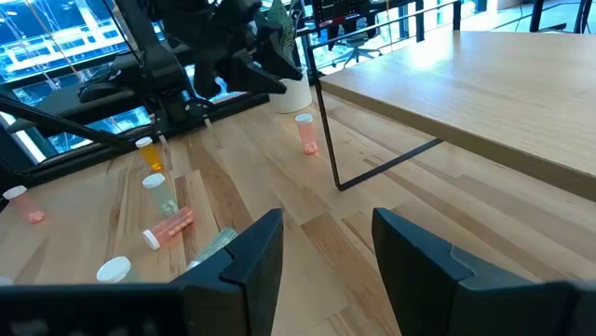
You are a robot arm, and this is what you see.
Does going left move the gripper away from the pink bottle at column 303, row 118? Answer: no
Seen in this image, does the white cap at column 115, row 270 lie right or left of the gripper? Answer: left
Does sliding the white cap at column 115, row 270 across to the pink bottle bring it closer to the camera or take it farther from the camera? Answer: farther
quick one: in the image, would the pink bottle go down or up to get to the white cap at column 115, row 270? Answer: down
